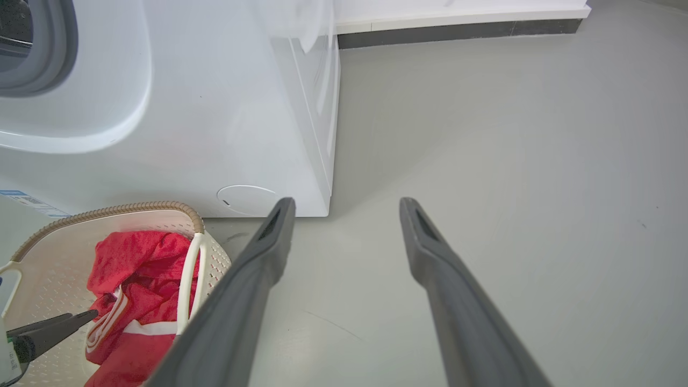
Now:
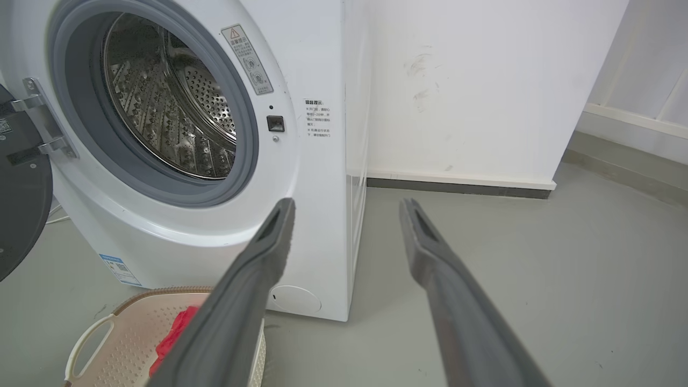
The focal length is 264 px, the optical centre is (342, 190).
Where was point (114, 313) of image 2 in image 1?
[14, 259]
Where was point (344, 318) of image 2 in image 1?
[323, 213]
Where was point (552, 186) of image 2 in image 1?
[585, 12]
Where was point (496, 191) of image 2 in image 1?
[507, 30]
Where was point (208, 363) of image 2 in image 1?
on the gripper
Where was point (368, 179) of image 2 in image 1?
[340, 37]
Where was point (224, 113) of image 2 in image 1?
out of view
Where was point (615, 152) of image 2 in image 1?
out of view
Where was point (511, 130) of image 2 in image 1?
out of view
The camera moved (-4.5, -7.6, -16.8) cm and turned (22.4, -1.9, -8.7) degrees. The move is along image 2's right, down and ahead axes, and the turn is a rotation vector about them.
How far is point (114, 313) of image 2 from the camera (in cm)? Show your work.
Match in image 1: (14, 259)
Lens distortion: too large to triangulate
Depth ≈ 47.4 cm
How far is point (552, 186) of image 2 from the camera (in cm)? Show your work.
Match in image 1: (585, 12)
Lens distortion: too large to triangulate
Depth ≈ 93.4 cm
